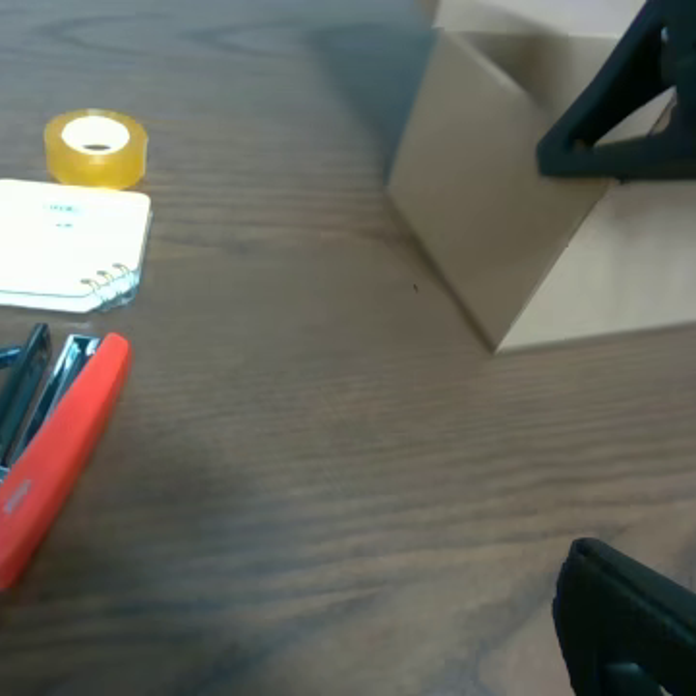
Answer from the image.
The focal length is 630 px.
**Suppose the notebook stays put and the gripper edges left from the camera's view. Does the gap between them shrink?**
yes

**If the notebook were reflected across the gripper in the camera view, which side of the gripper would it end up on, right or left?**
right

